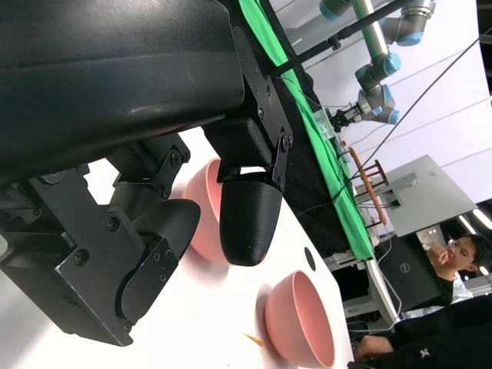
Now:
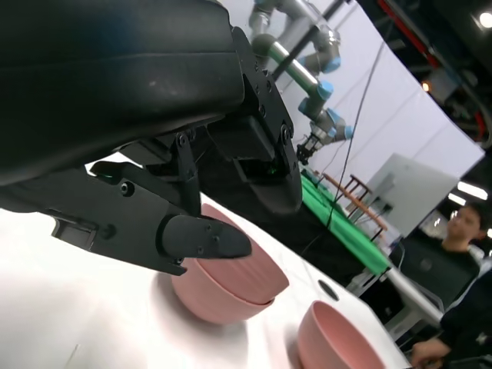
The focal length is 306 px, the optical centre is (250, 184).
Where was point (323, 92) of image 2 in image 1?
[388, 66]
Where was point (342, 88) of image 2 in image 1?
[408, 69]
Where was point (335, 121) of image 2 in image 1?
[386, 100]
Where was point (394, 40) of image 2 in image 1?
[490, 35]
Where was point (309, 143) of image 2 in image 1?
[350, 112]
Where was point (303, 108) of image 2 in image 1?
[360, 75]
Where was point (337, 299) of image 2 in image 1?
[314, 269]
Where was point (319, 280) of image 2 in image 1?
[305, 247]
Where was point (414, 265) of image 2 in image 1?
[393, 263]
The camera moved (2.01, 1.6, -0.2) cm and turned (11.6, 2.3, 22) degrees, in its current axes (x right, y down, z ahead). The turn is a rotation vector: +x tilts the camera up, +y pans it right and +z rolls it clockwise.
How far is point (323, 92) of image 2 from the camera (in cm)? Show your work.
Match in image 1: (388, 66)
Lens distortion: small
With the camera's turn undone = (388, 66) rotated by (-11.6, -2.3, -22) degrees = (327, 96)
Parallax in x = 327 - 323 = 4 px, too small to triangulate
Depth by eye ~ 186.1 cm
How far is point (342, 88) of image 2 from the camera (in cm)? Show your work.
Match in image 1: (408, 69)
Lens distortion: small
With the camera's turn undone = (408, 69) rotated by (-11.6, -2.3, -22) degrees = (345, 92)
Parallax in y = 92 - 88 = 4 px, too small to triangulate
Depth by eye ~ 256.7 cm
